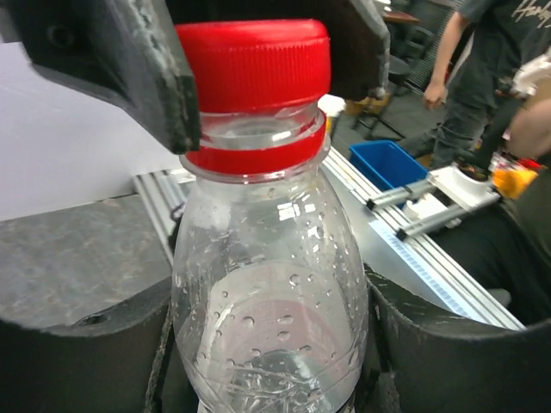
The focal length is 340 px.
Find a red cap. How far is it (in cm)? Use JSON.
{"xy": [251, 66], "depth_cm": 6.0}
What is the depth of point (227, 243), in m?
0.079
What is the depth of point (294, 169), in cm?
7.7
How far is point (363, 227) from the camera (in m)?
0.818
